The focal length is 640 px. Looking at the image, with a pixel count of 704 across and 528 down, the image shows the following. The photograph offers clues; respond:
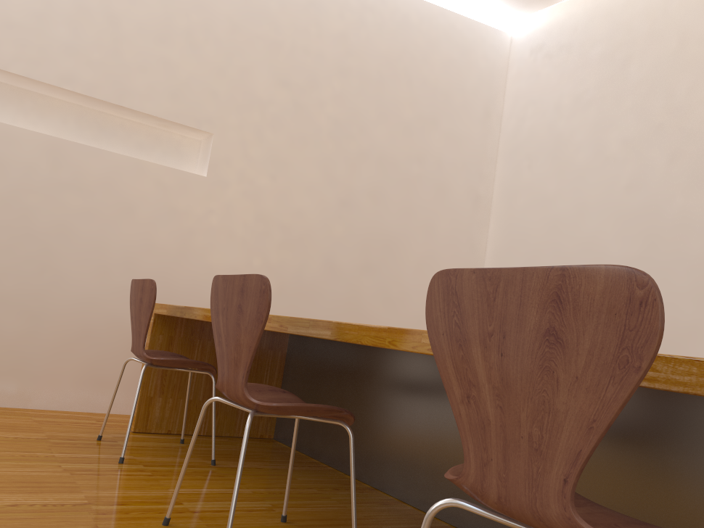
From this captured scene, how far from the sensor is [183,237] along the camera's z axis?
3657 mm

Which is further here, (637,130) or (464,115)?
(464,115)

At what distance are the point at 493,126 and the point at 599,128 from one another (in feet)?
3.09

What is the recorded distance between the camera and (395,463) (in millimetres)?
2475

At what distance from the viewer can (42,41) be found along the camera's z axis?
3.29 m

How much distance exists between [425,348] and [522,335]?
52 centimetres

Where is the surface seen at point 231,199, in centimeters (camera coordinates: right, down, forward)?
(-72, -38, 381)

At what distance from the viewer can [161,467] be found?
240 centimetres

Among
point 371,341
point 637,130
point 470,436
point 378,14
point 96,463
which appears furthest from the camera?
point 378,14

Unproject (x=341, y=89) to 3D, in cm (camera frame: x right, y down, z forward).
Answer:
(-7, -115, 424)

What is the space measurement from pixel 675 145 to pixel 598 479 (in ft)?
8.69

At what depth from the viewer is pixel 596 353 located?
72cm

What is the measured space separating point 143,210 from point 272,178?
815mm

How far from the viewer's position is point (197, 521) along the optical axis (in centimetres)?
182

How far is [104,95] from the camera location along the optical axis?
11.3 ft

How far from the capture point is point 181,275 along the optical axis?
3645mm

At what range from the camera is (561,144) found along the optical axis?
4.46m

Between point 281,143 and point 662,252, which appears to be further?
point 281,143

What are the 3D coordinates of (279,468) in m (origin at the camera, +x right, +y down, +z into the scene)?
(-0.30, 0.85, 2.67)

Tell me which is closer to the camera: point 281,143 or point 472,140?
point 281,143

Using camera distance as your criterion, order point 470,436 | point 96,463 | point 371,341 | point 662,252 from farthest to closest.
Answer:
point 662,252
point 96,463
point 371,341
point 470,436

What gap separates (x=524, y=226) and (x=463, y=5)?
1808 mm

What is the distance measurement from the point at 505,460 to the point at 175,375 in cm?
251
